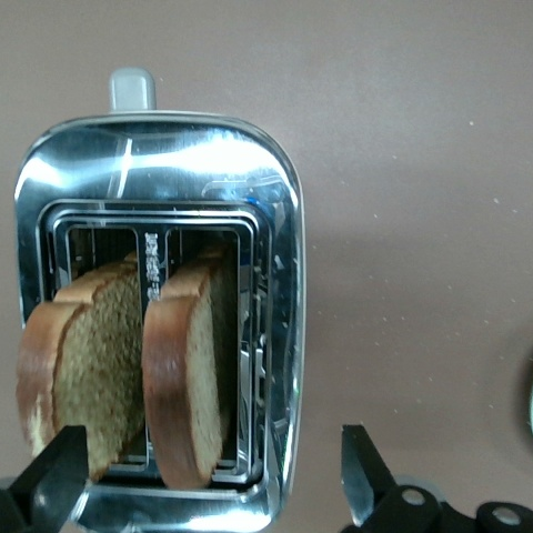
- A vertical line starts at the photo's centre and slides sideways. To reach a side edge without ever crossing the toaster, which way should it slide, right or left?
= right
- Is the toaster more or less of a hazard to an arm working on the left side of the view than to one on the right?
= more
